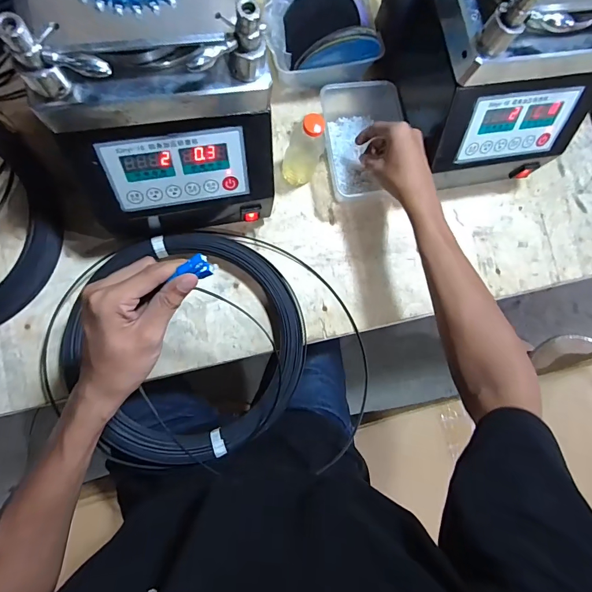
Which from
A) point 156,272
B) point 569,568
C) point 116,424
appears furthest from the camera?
point 116,424

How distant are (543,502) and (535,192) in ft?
1.861

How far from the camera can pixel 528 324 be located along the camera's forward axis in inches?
60.07

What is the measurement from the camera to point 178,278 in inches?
12.13

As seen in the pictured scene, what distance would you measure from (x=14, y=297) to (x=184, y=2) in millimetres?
424

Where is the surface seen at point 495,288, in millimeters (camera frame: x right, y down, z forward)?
(333, -12, 627)

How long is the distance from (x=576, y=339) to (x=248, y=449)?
3.750ft

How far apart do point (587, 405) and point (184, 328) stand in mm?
817

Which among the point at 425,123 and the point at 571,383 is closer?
the point at 425,123

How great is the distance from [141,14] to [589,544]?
20.33 inches

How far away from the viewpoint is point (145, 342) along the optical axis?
31.0 centimetres

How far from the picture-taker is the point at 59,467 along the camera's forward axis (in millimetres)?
316

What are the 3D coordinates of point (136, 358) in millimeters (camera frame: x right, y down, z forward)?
(-131, 51, 308)

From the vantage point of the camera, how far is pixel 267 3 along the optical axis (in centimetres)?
53.0

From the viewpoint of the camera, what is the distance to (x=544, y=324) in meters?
1.544

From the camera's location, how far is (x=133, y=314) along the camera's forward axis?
0.312 m

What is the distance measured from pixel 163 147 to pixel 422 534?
436 mm

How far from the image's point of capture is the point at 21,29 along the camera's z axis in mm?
272

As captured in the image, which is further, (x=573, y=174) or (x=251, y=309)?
(x=573, y=174)

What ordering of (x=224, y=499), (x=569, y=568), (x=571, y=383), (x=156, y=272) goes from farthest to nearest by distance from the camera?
(x=571, y=383), (x=224, y=499), (x=156, y=272), (x=569, y=568)

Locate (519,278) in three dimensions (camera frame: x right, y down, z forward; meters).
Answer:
(0.379, -0.029, 0.637)

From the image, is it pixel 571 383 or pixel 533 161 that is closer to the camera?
pixel 533 161

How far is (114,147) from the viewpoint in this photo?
39.0cm
